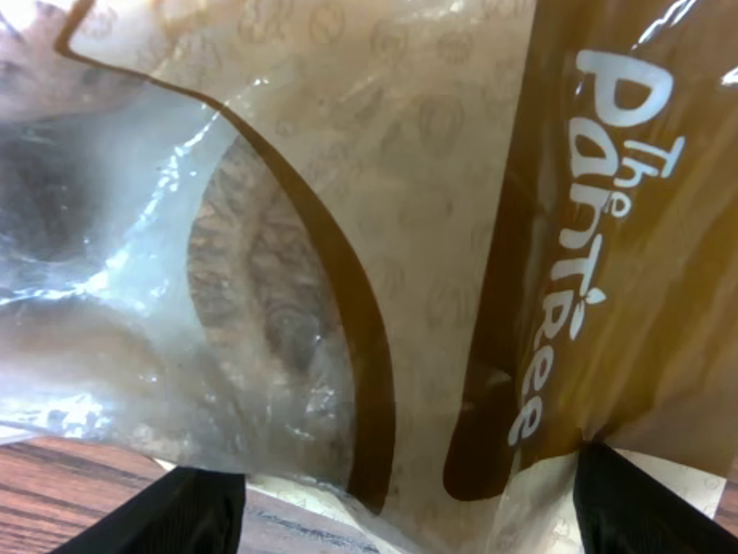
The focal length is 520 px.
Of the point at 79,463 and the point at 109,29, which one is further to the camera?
the point at 79,463

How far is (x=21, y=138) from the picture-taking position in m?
0.083

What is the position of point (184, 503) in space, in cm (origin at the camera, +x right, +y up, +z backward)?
(-2.5, -3.2, -7.4)

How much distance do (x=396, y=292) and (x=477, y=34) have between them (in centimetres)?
3.8

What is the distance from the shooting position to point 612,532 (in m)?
0.075

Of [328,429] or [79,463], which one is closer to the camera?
[328,429]

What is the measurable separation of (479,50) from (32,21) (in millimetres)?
68

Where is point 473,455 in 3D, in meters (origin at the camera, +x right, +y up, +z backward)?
(0.016, -0.028, -0.080)

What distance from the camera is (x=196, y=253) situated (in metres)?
0.079

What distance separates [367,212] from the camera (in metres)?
0.075

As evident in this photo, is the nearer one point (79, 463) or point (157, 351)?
point (157, 351)

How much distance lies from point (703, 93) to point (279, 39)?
0.062 metres

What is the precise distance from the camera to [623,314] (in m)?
0.081

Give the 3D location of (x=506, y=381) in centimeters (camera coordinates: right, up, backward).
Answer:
(2.1, -1.6, -7.8)

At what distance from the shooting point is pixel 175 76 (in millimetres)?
78

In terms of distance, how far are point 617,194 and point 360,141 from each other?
3.9cm

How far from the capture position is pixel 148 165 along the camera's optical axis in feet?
0.262

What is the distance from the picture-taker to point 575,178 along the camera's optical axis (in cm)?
7.2

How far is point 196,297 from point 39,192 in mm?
29

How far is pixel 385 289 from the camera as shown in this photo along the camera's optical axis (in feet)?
0.251

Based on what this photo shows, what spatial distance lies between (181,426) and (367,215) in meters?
0.043
